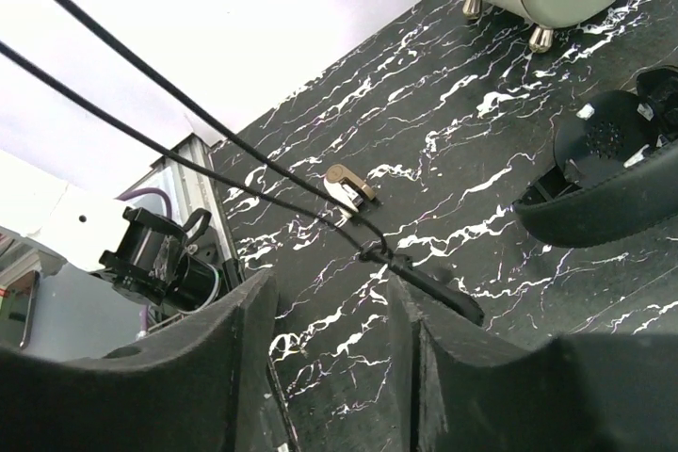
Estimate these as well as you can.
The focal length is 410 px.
Input: left or right for the black headphones
Output: right
Input: Does the TCP fall short of the black headphones after 40 centimeters along its heading? True or false?
Output: false
